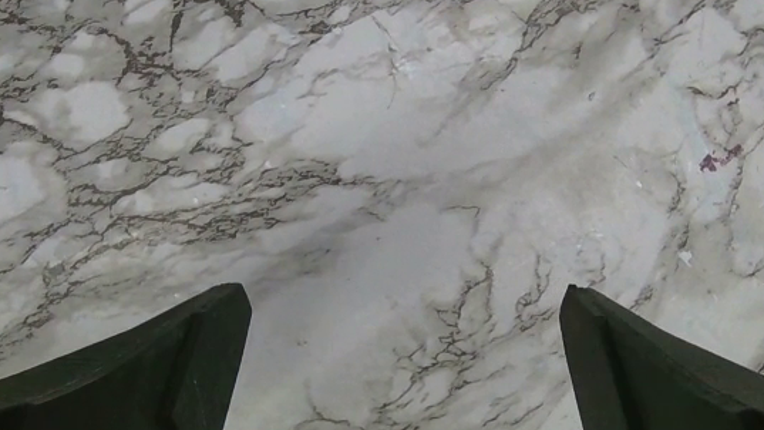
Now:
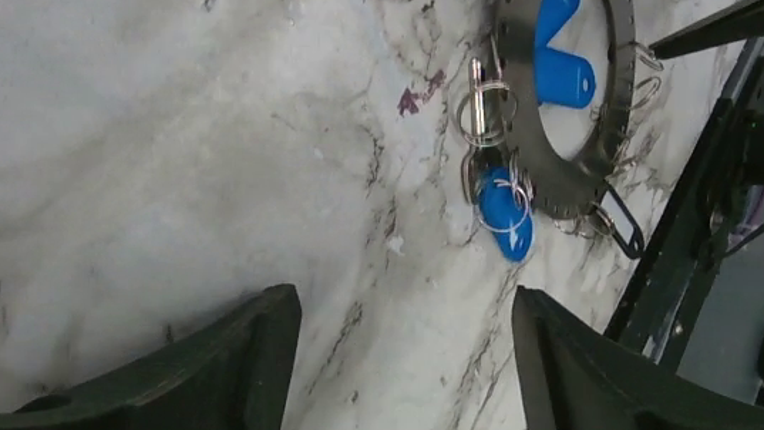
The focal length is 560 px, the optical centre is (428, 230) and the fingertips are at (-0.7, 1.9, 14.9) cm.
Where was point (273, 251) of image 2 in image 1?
[601, 234]
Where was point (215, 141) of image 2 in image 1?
[581, 165]
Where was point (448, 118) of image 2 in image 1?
[742, 179]
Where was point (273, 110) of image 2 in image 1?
[615, 154]
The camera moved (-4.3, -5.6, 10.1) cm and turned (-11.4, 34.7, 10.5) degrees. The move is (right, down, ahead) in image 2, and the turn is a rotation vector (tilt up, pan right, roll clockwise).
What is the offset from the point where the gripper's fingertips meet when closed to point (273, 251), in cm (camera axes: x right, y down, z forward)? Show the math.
Same point in image 1: (601, 234)
Lens distortion: small
Without the rotation = (601, 234) rotated by (11.4, -34.7, -10.5) degrees = (238, 118)
Shift in y = 118 - 251 = -133 px
Pixels from centre = 118 - 230 = -112 px
Depth = (focal length * move down - pixels from centre * move ahead) / shift = (560 * (-5.6) - (-112) * 10.1) / (-133) = (-3136 - (-1131.2)) / (-133) = -2004.8 / (-133) = 15.1 cm
Right of the camera = (x - centre x) * depth / focal length = (273 - 428) * 15.1 / 560 = -4.2 cm
Down from the camera = (y - centre y) * depth / focal length = (251 - 230) * 15.1 / 560 = 0.6 cm
Offset = (right, down, depth) - fingertips = (-4.2, 0.6, 15.1) - (-0.7, 1.9, 14.9) = (-3.5, -1.3, 0.2) cm
Would the fingertips close on that exact spot? maybe
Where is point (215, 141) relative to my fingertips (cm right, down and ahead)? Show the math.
Same point in image 1: (581, 165)
Lens distortion: small
Without the rotation = (581, 165) rotated by (11.4, -34.7, -10.5) degrees = (203, 45)
Shift in y = 45 - 141 = -96 px
Pixels from centre = 45 - 230 = -185 px
Depth = (focal length * move down - pixels from centre * move ahead) / shift = (560 * (-5.6) - (-185) * 10.1) / (-96) = (-3136 - (-1868.5)) / (-96) = -1267.5 / (-96) = 13.2 cm
Right of the camera = (x - centre x) * depth / focal length = (215 - 428) * 13.2 / 560 = -5.0 cm
Down from the camera = (y - centre y) * depth / focal length = (141 - 230) * 13.2 / 560 = -2.1 cm
Offset = (right, down, depth) - fingertips = (-5.0, -2.1, 13.2) - (-0.7, 1.9, 14.9) = (-4.3, -4.0, -1.7) cm
Would the fingertips close on that exact spot? no
